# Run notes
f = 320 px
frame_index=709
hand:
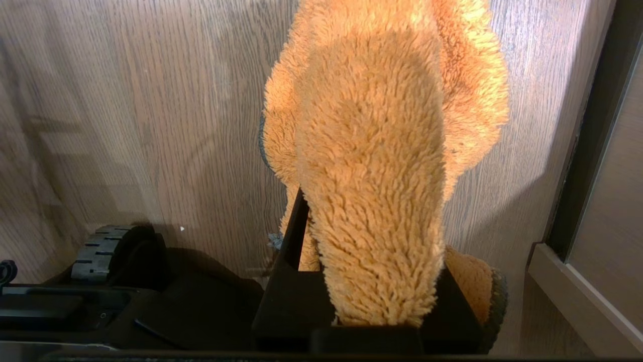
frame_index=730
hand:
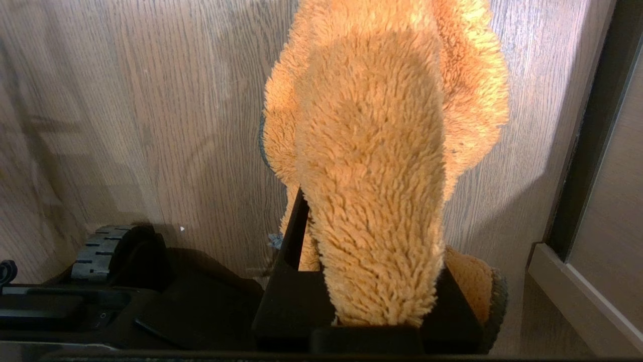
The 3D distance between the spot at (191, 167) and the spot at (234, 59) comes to 178 mm.
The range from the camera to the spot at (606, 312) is 399 mm.
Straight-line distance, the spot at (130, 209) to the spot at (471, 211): 548 mm.
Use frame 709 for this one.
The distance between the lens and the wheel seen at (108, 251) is 443 mm.
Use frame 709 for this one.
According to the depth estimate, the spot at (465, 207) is 494 mm from the camera.
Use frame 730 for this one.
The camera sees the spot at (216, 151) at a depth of 478 mm.
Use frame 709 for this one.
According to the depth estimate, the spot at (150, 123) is 466 mm from the camera.
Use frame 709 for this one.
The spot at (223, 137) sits 468 mm from the camera.
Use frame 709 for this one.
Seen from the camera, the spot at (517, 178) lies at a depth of 470 mm.
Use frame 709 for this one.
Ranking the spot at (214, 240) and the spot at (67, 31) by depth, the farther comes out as the spot at (214, 240).
